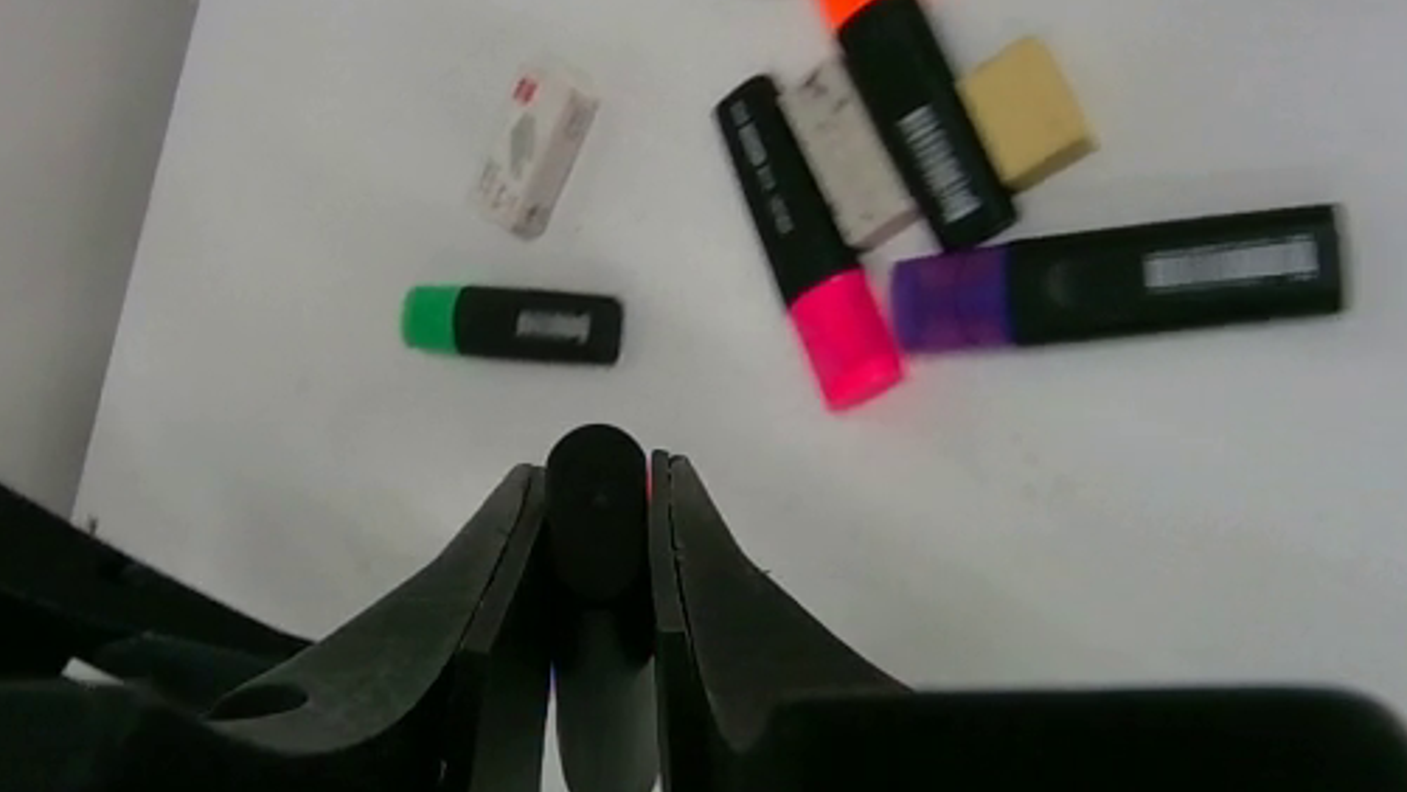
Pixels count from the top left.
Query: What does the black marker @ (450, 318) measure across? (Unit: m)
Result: 0.024 m
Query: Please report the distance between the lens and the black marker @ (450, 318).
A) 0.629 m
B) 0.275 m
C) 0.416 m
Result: C
